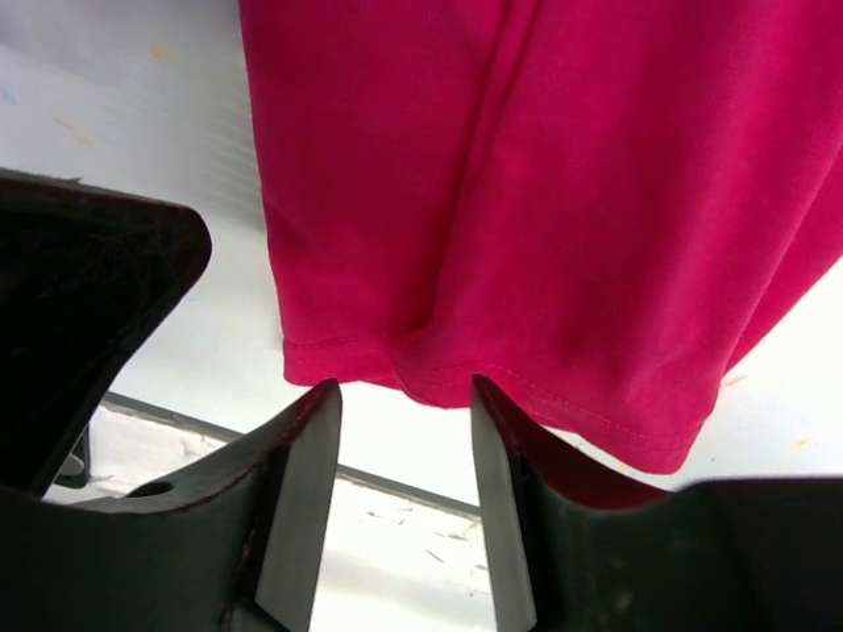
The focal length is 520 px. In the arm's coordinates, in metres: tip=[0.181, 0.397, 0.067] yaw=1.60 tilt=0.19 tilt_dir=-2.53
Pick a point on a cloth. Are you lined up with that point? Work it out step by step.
Cloth: at (569, 200)
Going straight down, the gripper lands at: (417, 321)
Offset right in the image: about 0.041 m
Offset up in the image: about 0.047 m
Image right, in the arm's axes = (cos(yaw), sin(yaw)) = (cos(1.60), sin(1.60)) = (-0.029, 1.000)
Image up, in the arm's axes = (-sin(yaw), cos(yaw)) = (-1.000, -0.029)
Move = offset right * image right + offset up * image up = 0.041 * (-0.029, 1.000) + 0.047 * (-1.000, -0.029) = (-0.048, 0.040) m
New position = tip + move = (0.181, 0.397) + (-0.048, 0.040) = (0.133, 0.437) m
Distance to move = sqrt((-0.048)^2 + 0.040^2) = 0.062 m
Lined up (within 0.02 m)? 0.062 >= 0.02, so no
